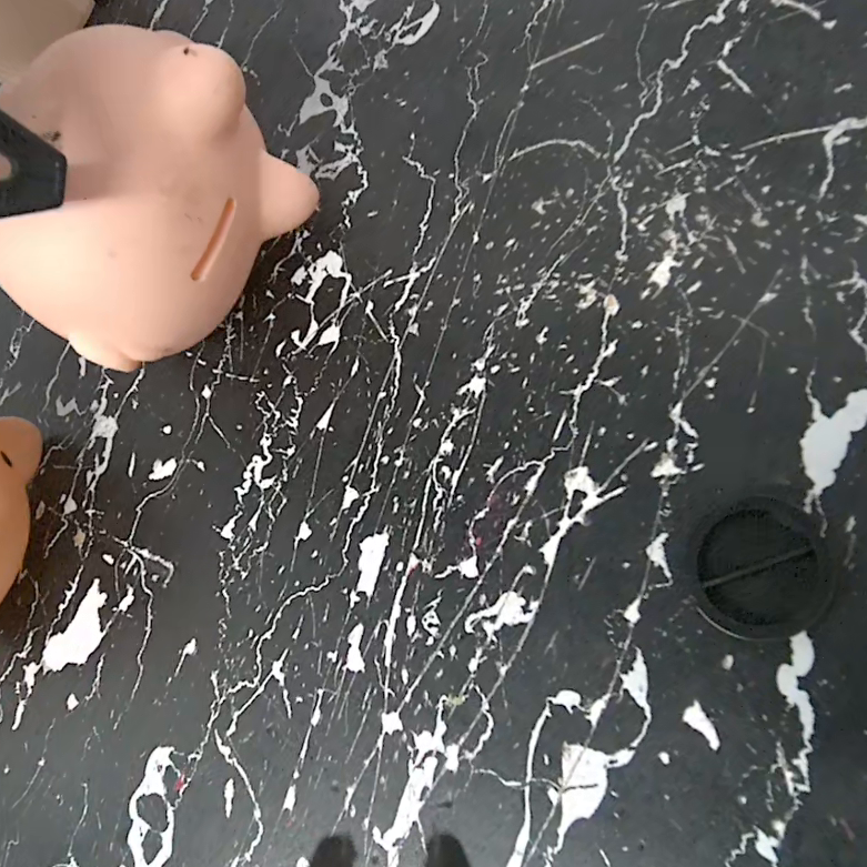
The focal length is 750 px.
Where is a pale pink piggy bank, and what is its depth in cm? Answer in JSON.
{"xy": [128, 270], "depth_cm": 26.2}
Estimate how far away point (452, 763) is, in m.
0.225
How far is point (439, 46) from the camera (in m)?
0.313
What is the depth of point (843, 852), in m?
0.175
